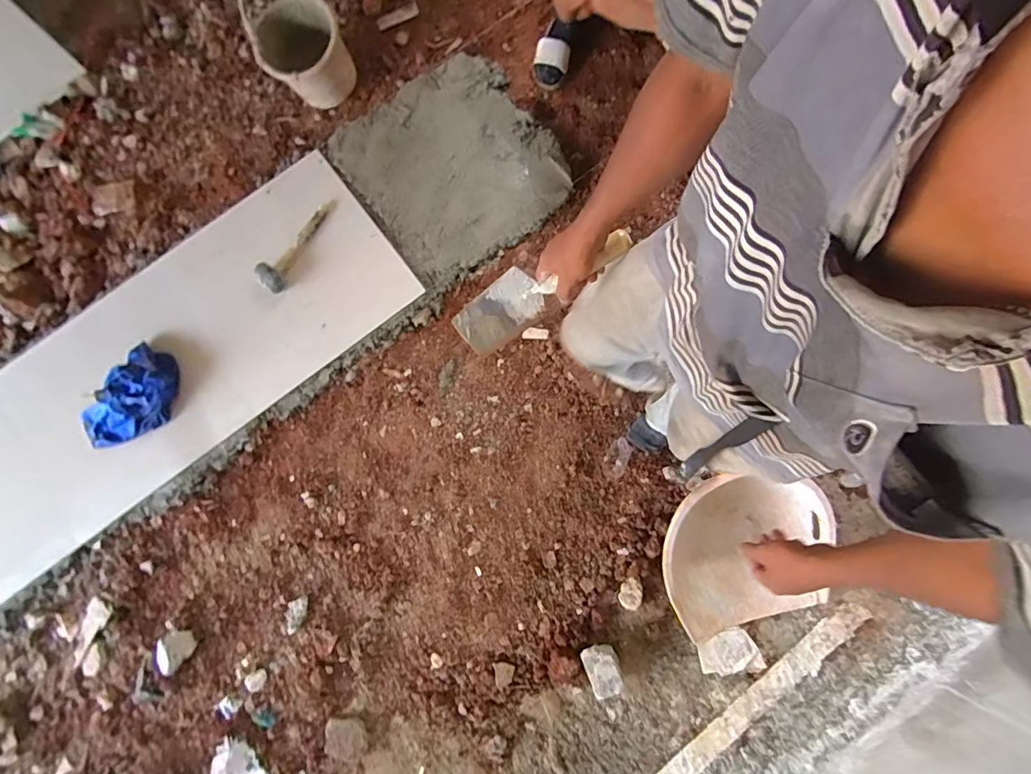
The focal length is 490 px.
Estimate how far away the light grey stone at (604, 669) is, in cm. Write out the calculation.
Opposite edges: (594, 645), (614, 697)
Physical size ≈ 14.2 cm
Size in the image = √((614 - 594)² + (697 - 645)²) = 56 px
Depth = focal length · physical size / size in the image = 490 · 14.2 / 56 = 124.2 cm
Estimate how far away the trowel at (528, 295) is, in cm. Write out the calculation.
Opposite edges: (463, 339), (623, 228)
Physical size ≈ 29.4 cm
Size in the image = √((623 - 463)² + (339 - 228)²) = 195 px
Depth = focal length · physical size / size in the image = 490 · 29.4 / 195 = 73.9 cm
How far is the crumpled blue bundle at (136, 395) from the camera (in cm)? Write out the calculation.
Opposite edges: (90, 442), (176, 361)
Physical size ≈ 33.1 cm
Size in the image = √((176 - 90)² + (442 - 361)²) = 118 px
Depth = focal length · physical size / size in the image = 490 · 33.1 / 118 = 137.4 cm
